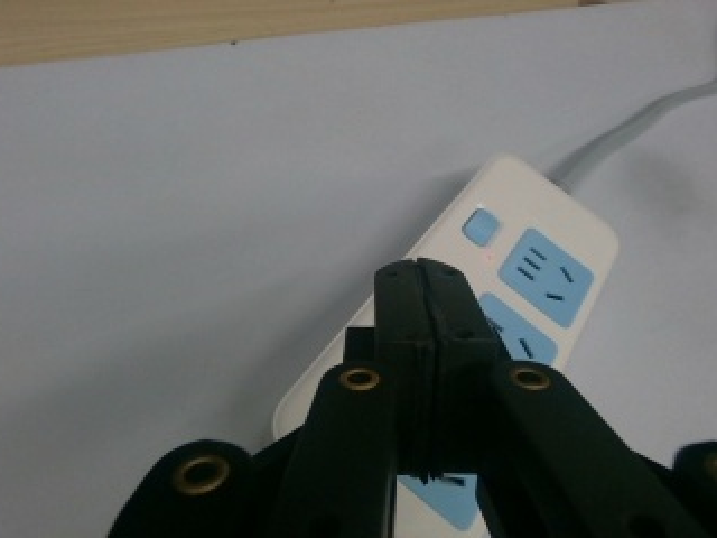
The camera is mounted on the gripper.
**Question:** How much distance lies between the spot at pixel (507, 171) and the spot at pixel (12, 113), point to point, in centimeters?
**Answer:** 21.1cm

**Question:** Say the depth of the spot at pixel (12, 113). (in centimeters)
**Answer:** Roughly 20.2cm.

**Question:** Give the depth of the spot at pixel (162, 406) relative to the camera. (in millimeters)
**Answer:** Roughly 162mm from the viewpoint.

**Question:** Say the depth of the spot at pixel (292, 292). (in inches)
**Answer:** The camera is 7.6in from the spot at pixel (292, 292).

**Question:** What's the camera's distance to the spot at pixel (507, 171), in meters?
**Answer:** Maybe 0.217m.

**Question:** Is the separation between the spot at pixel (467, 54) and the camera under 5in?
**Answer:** No.

